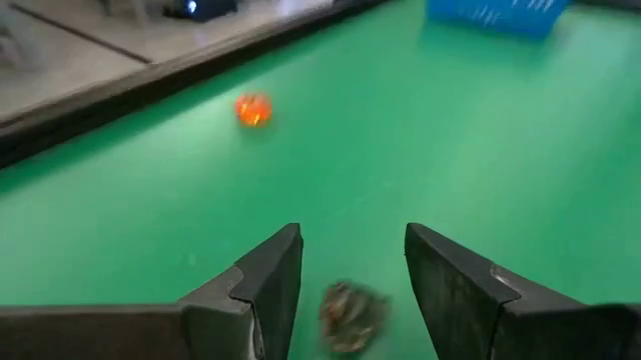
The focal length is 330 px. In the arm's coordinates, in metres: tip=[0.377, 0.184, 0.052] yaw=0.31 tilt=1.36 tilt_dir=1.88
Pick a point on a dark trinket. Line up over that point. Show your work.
Dark trinket: pixel (353, 316)
Going straight down, the gripper lands at: (347, 297)
Gap right in the picture ≈ 0.002 m
Gap up in the picture ≈ -0.008 m
Picture right, in the arm's axes = (cos(yaw), sin(yaw)) = (cos(0.31), sin(0.31)) = (0.952, 0.305)
Picture up, in the arm's axes = (-sin(yaw), cos(yaw)) = (-0.305, 0.952)
Move = gap right · picture right + gap up · picture up = 0.002 · (0.952, 0.305) + (-0.008) · (-0.305, 0.952) = (0.004, -0.007) m
Goal = tip + move = (0.377, 0.184) + (0.004, -0.007) = (0.381, 0.177) m
Length of the move = √(0.004² + (-0.007)²) = 0.008 m
Lined up to begin with (within 0.02 m)? 0.008 < 0.02, so yes
